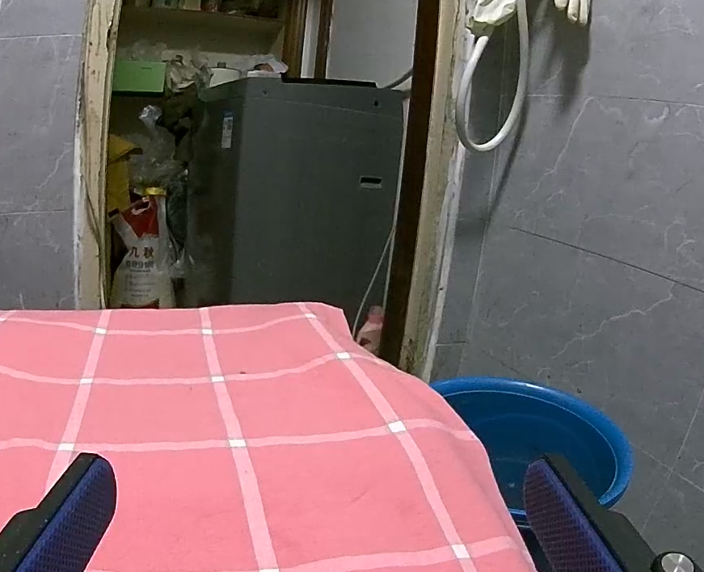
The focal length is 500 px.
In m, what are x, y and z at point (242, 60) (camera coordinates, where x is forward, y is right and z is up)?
(1.987, -0.465, 0.997)

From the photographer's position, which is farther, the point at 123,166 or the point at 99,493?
the point at 123,166

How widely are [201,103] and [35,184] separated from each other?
0.873 meters

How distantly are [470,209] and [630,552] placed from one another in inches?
41.97

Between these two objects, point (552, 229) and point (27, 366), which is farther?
point (552, 229)

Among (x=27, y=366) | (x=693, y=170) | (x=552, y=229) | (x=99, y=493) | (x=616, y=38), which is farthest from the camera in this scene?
(x=552, y=229)

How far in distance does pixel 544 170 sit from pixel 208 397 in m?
0.846

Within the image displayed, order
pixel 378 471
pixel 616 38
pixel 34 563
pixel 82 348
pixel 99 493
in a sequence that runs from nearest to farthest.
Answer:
pixel 34 563
pixel 99 493
pixel 378 471
pixel 82 348
pixel 616 38

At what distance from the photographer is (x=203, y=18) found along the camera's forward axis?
182.9 centimetres

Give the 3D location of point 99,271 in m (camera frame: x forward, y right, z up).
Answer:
(0.782, -0.437, 0.031)

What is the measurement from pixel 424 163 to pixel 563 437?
2.278 feet

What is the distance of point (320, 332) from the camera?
0.464 meters

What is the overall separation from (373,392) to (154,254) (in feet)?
4.887

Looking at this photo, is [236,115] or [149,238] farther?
[149,238]

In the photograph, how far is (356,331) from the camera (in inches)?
58.13

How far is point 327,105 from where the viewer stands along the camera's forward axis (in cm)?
126.7

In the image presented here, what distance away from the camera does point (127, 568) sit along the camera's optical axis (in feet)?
0.585

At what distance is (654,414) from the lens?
28.27 inches

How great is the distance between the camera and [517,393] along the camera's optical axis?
0.597m

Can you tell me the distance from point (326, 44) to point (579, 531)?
2121mm

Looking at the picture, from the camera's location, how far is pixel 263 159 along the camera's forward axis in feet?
3.978

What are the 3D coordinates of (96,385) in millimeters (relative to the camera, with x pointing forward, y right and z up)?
(337, -194, -75)

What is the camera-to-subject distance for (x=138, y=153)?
1.626 m
